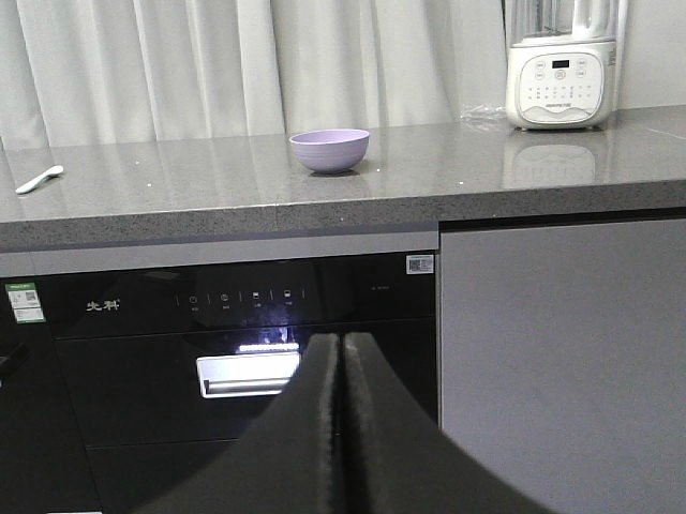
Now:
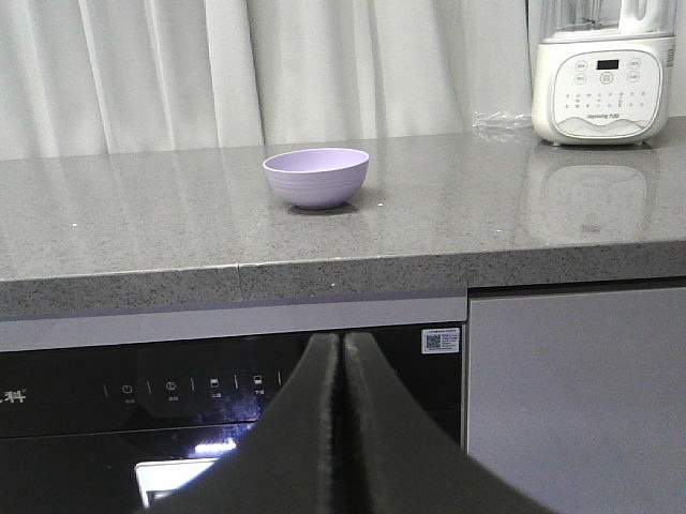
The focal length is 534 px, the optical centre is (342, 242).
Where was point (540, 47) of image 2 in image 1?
[510, 51]
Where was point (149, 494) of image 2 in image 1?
[205, 382]
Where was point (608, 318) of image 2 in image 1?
[540, 245]
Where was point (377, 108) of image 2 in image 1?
[380, 102]
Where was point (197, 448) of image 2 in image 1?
[241, 347]
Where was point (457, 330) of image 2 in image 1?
[431, 256]
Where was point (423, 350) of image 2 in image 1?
[408, 271]
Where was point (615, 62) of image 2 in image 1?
[566, 62]
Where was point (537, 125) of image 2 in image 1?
[509, 114]
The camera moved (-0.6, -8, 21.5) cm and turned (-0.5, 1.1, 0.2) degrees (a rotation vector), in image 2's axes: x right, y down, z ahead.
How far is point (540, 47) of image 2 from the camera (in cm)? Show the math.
Same point in image 1: (510, 51)
Lens distortion: small
Corrected for the turn = (510, 51) rotated by (0.5, -1.1, -0.2) degrees = (499, 46)
Disparity in x = 499 - 540 = -41 px
Pixels from centre = 499 - 342 = 157 px
Depth = (focal length · move right - pixels from centre · move ahead) / disparity = (534 · (-0.6) - 157 · 21.5) / (-41) = (-320.4 - 3375.5) / (-41) = -3695.9 / (-41) = 90.1 cm
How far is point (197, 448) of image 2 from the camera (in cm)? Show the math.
Same point in image 1: (241, 347)
Lens distortion: small
Corrected for the turn = (241, 347) rotated by (0.5, -1.1, -0.2) degrees = (231, 343)
Disparity in y = 343 - 448 = -105 px
Pixels from centre = 343 - 242 = 101 px
Depth = (focal length · move down - pixels from centre · move ahead) / disparity = (534 · (-8) - 101 · 21.5) / (-105) = (-4272 - 2171.5) / (-105) = -6443.5 / (-105) = 61.4 cm
